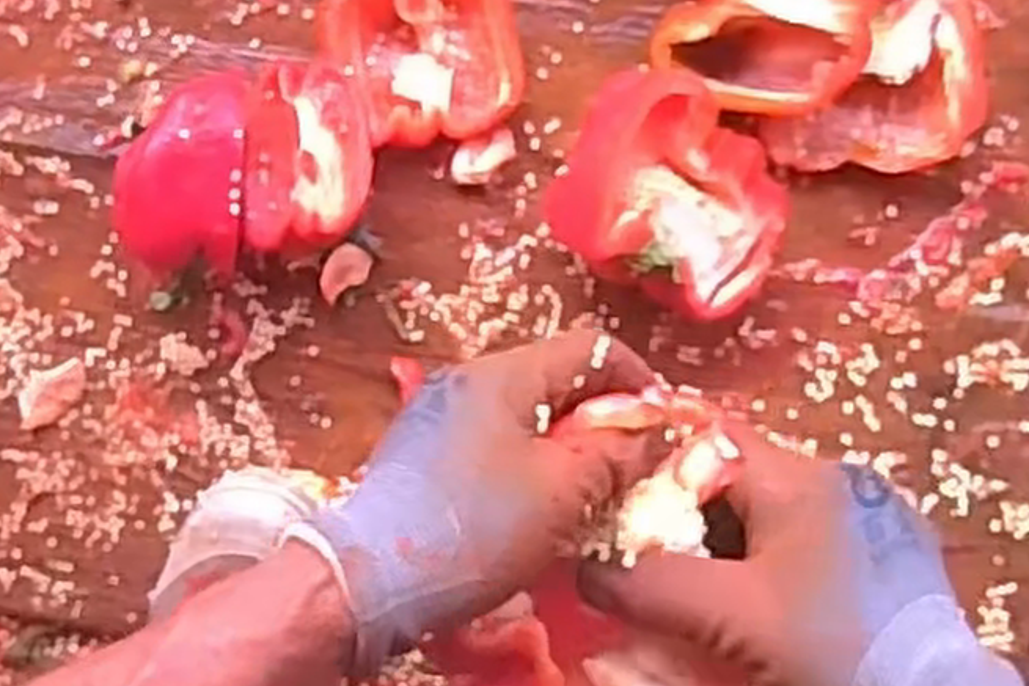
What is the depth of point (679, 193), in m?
0.49
